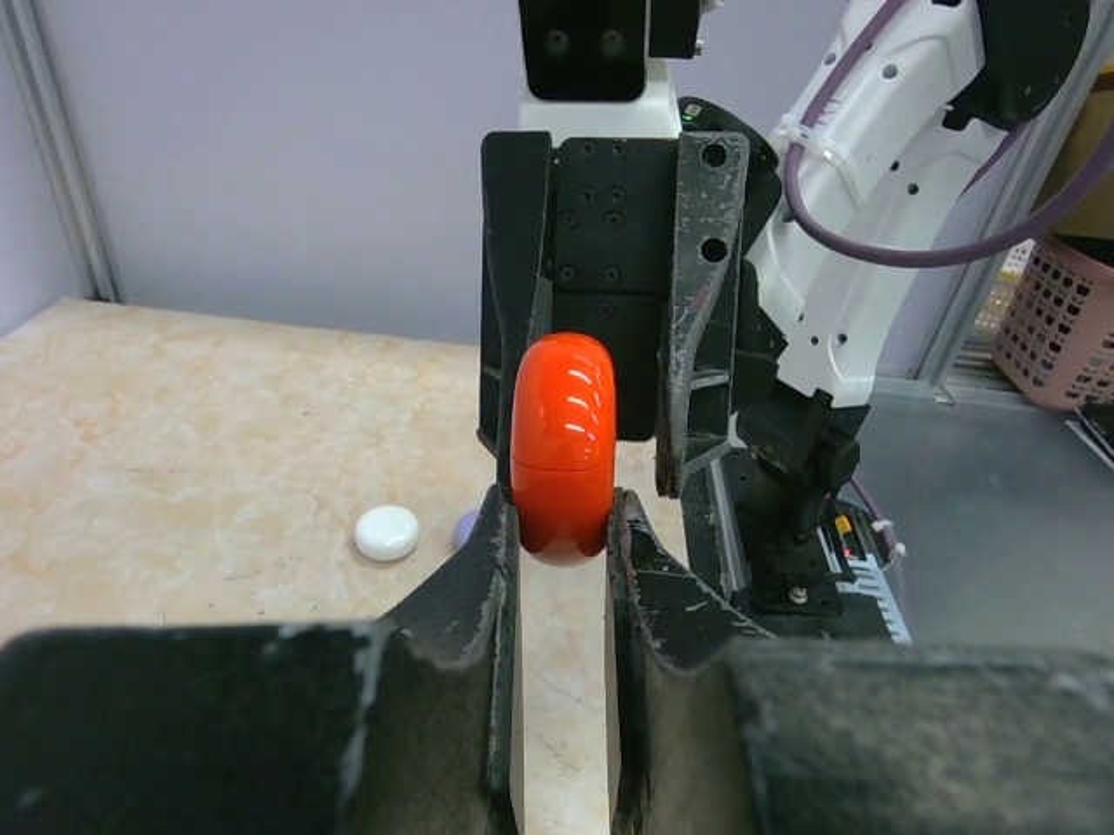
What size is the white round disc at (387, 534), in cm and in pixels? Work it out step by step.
Actual size ~ 4.6 cm
Edges: (355, 534), (418, 534)
Apparent size = 418 - 355 = 63 px
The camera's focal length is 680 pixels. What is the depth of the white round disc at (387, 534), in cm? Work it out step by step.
Depth = focal length * actual size / apparent size = 680 * 4.6 / 63 = 49.7 cm
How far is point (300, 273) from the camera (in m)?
0.81
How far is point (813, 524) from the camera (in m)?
0.55
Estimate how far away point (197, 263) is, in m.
0.81
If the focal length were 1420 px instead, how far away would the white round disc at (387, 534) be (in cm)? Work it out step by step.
Depth = focal length * actual size / apparent size = 1420 * 4.6 / 63 = 103.7 cm
